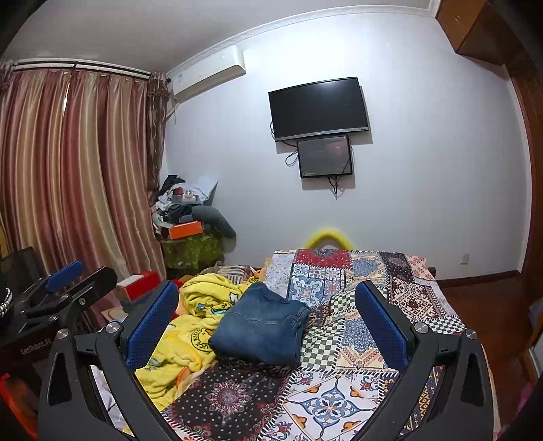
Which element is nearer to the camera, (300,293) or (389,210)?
(300,293)

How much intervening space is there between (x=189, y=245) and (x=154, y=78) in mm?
1843

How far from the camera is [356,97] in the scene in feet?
3.88

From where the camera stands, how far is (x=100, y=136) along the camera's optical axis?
4.269 ft

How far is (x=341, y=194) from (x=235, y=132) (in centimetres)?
103.5

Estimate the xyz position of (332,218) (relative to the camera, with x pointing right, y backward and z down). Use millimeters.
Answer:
(510, -1551, -45)

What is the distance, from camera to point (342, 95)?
1218mm

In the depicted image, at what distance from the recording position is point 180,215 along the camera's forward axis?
5.219ft

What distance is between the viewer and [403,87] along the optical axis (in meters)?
1.05

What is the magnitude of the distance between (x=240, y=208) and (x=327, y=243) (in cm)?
80.4

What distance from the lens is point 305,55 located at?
127.1 cm

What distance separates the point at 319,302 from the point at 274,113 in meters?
1.37

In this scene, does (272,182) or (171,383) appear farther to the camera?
(272,182)

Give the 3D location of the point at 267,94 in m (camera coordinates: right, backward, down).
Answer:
(0.015, -1.492, -1.081)

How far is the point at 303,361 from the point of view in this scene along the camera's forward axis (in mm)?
405

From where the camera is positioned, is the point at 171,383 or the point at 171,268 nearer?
the point at 171,383

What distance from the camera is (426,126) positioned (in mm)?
1067

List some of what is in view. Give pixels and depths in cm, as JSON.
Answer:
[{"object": "crumpled yellow blanket", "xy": [200, 311], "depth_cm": 64.1}, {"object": "patchwork bedspread", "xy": [346, 302], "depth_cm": 59.9}]
